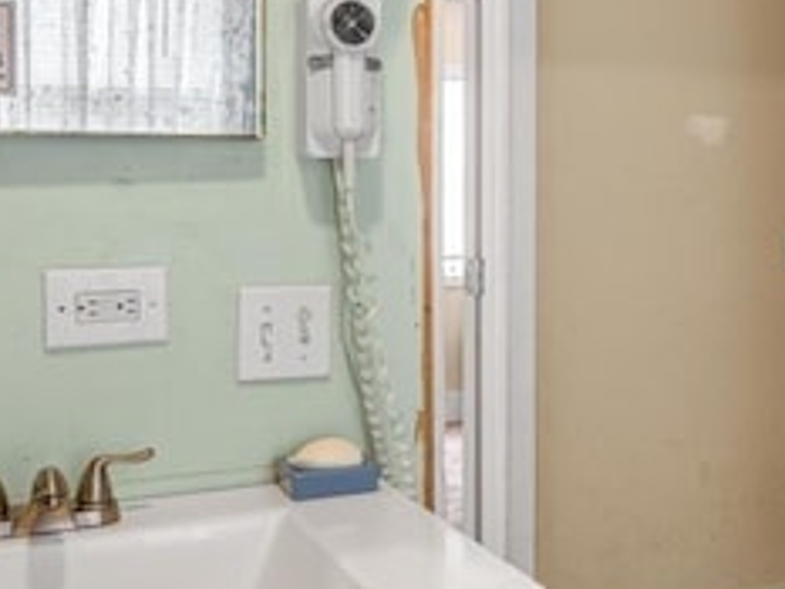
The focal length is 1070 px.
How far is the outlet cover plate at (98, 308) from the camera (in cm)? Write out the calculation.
Edges: (42, 309), (168, 306)
Physical span ≈ 15.0 cm
Span in pixels = √((168 − 42)² + (309 − 306)²) = 126 px
Distance from the camera = focal length × physical span / span in pixels = 1070 × 15.0 / 126 = 127.4 cm
